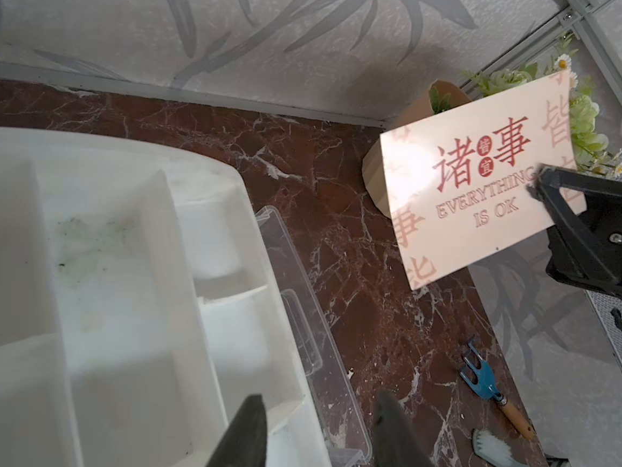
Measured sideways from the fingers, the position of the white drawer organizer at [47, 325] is 92 mm left.
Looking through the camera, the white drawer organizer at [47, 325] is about 122 mm away.
